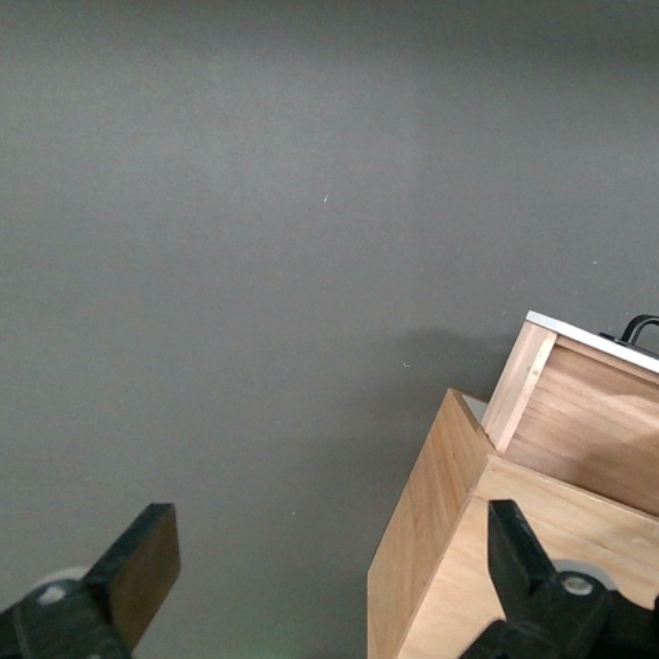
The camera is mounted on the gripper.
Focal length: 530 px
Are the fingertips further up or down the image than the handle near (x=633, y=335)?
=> The fingertips are further down in the image.
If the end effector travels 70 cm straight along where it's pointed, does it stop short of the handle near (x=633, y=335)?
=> no
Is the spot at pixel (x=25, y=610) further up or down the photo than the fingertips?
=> In the photo, the spot at pixel (x=25, y=610) appears further down.
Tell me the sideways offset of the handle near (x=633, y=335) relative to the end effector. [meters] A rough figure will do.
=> The lateral offset of the handle near (x=633, y=335) from the gripper fingertips is 0.23 m right.
